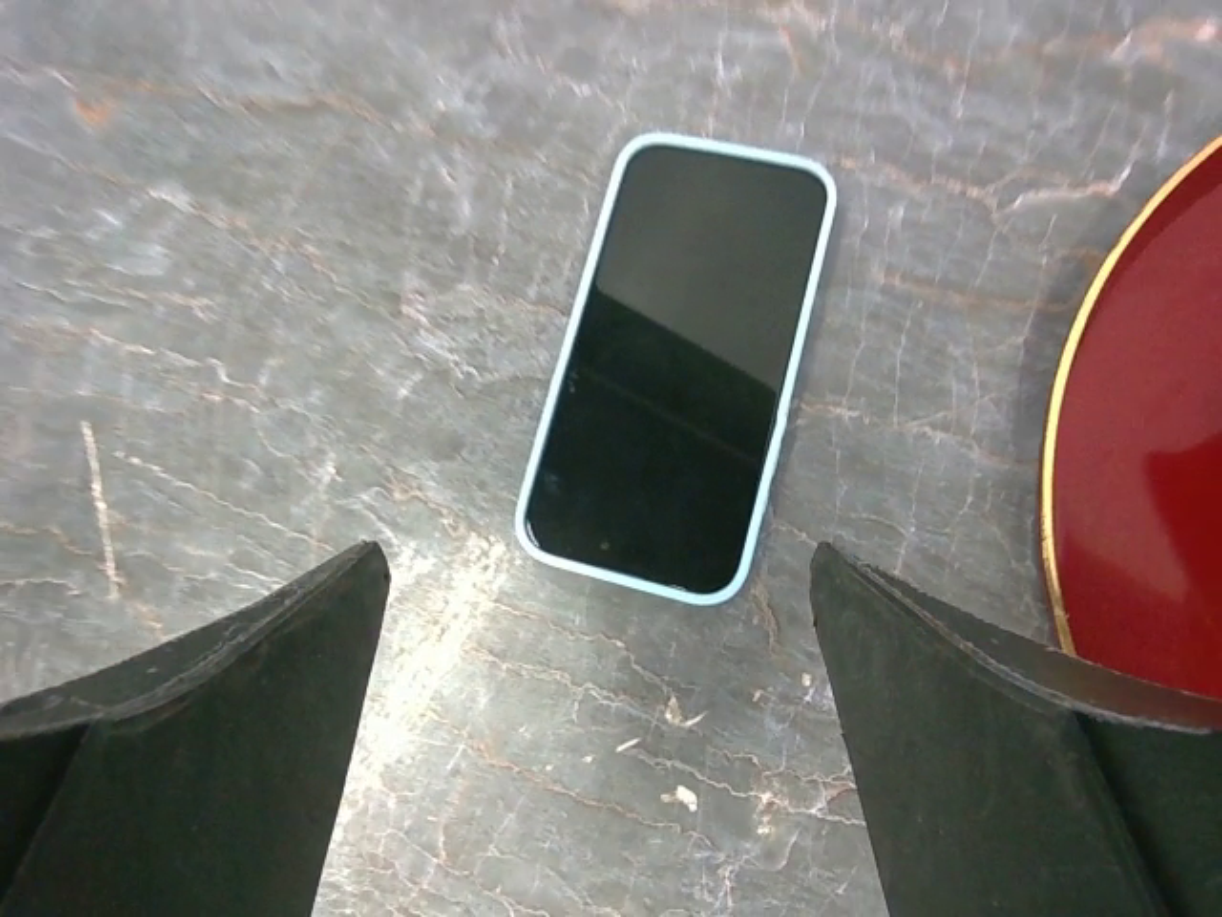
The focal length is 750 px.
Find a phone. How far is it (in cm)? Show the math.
Pixel: (652, 467)
Edges: (620, 583), (737, 145)
Apparent span = sqrt((737 - 620)^2 + (583 - 145)^2) = 453 px
Actual span ≈ 15.2 cm
Distance from the camera = focal length * actual span / apparent span = 750 * 15.2 / 453 = 25.2 cm
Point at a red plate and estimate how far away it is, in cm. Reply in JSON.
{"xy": [1131, 501], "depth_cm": 22.0}
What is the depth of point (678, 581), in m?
0.231
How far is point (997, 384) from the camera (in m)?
0.237
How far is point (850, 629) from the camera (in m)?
0.127
